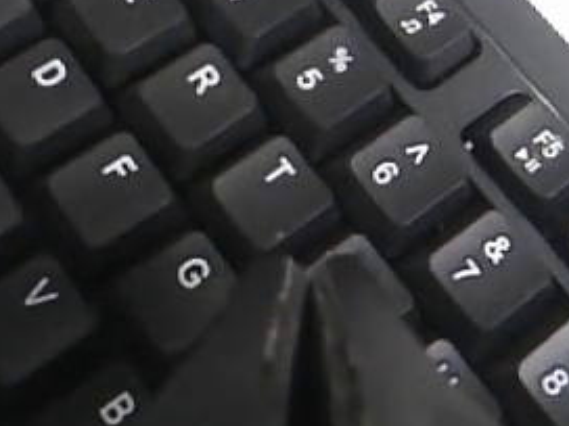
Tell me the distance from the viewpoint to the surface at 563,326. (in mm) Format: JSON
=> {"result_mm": 149}
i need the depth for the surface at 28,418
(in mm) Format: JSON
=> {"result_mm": 140}
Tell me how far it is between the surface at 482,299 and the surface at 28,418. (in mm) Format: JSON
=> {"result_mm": 64}
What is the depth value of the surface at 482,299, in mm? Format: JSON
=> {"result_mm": 149}
